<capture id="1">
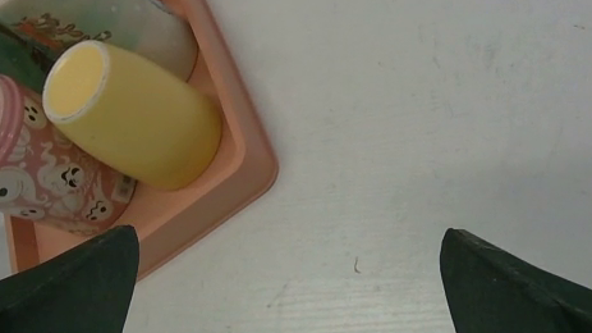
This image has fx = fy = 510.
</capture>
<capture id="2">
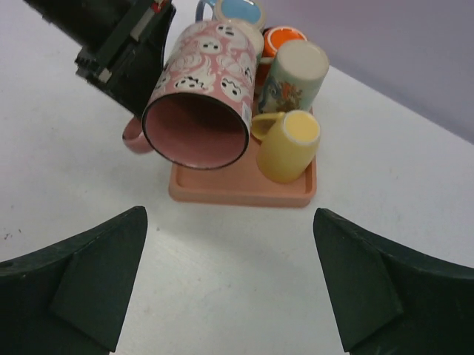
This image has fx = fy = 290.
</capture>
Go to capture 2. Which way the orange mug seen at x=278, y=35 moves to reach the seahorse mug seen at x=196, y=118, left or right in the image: left.
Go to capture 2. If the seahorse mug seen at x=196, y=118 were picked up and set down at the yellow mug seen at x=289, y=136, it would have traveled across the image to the right.
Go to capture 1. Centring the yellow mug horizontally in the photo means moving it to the right.
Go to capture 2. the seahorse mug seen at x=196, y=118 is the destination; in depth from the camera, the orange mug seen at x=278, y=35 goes closer
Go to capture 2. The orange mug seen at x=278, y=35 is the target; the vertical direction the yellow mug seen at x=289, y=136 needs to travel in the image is up.
